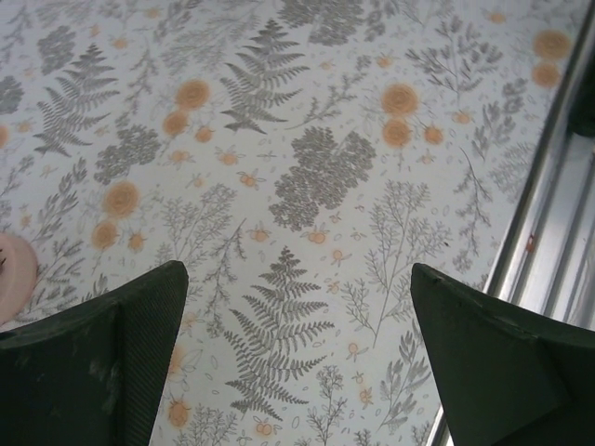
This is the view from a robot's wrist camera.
(1) Tell me how much farther the gripper must advance to line up with the metal rail at 548,252. Reply in plain English.
Solution: Only counting the approach direction, the metal rail at 548,252 is forward of the fingertip plane by 12.3 centimetres.
(2) Exercise: find the lateral displacement from the fingertips to the metal rail at 548,252. Reply in plain English.
Solution: Seen from the wrist camera, the metal rail at 548,252 is offset from the fingertips by 24.1 centimetres right.
